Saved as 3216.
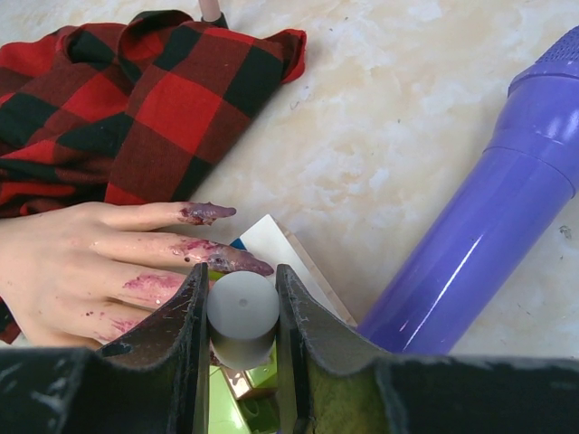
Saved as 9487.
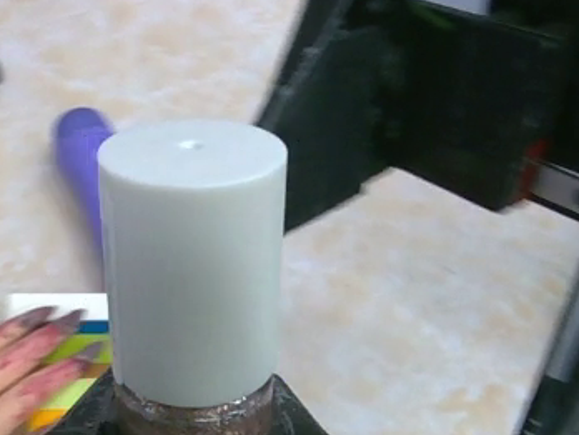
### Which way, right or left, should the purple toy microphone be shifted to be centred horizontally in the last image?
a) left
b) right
b

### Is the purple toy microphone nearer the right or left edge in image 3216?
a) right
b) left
a

